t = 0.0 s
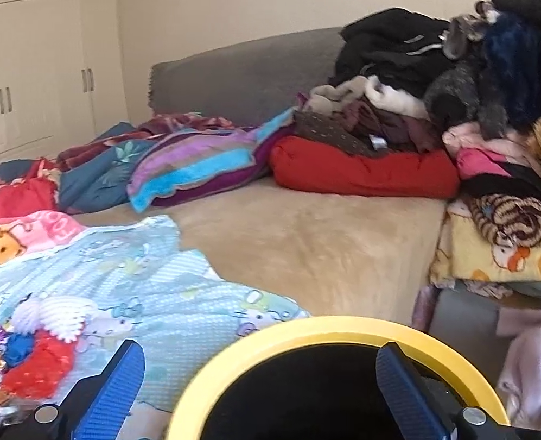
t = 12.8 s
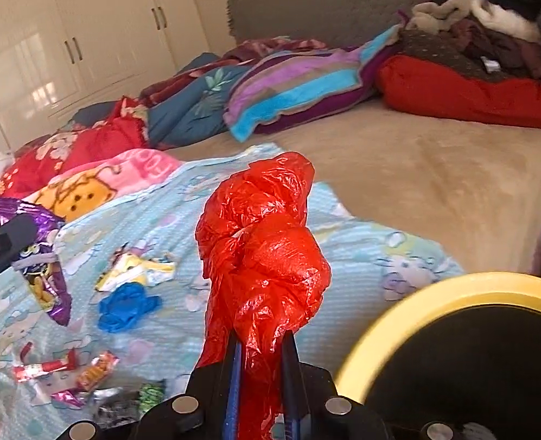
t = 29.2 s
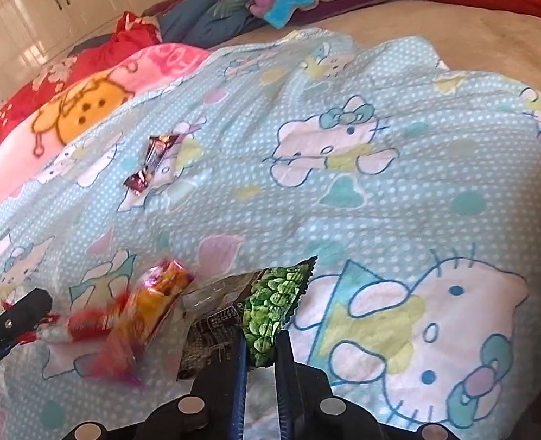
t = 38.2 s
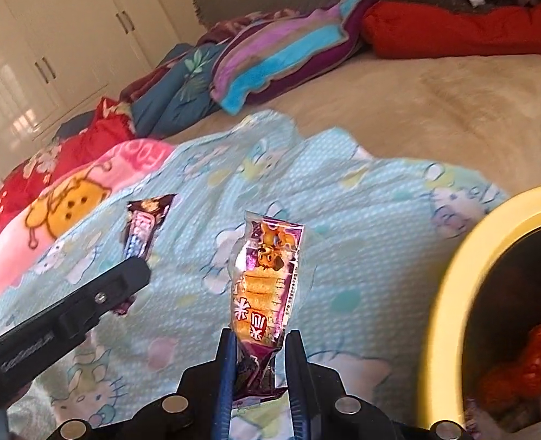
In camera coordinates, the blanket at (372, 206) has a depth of 0.28 m.
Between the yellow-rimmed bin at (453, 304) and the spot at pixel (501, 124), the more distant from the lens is the spot at pixel (501, 124).
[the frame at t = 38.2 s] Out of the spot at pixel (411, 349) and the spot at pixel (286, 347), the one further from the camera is the spot at pixel (411, 349).
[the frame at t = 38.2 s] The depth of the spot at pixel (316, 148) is 0.36 m.
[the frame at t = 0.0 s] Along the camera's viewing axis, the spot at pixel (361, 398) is 0.32 m out.
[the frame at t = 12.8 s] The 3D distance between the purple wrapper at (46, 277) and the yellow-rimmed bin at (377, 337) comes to 0.21 m.
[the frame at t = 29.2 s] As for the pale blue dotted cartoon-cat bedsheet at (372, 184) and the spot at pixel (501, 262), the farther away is the pale blue dotted cartoon-cat bedsheet at (372, 184).
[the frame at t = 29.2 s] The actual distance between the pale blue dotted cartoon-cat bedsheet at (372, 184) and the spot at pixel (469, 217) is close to 0.06 m.
